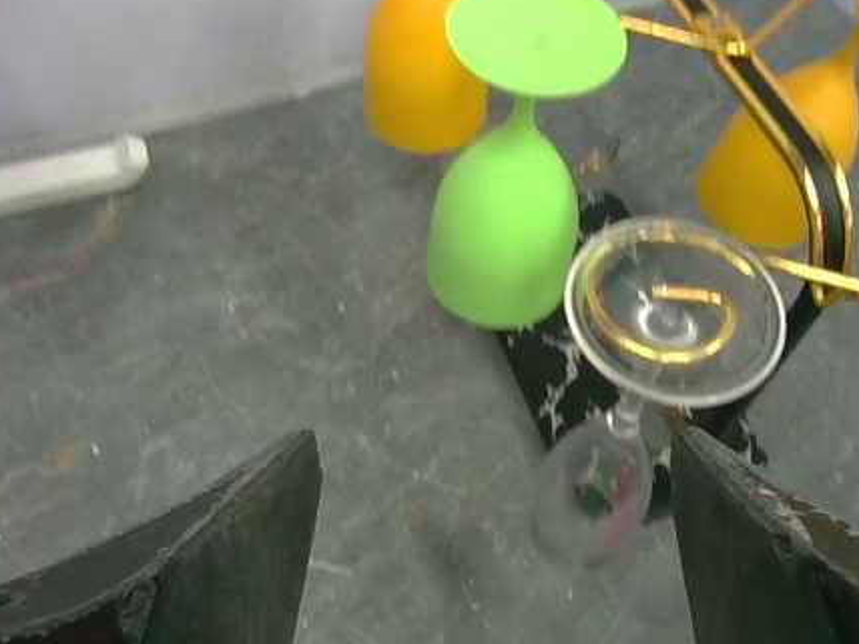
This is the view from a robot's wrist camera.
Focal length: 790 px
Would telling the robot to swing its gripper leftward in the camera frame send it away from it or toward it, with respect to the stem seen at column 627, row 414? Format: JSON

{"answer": "away from it"}

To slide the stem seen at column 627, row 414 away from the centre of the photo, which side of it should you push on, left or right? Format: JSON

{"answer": "left"}

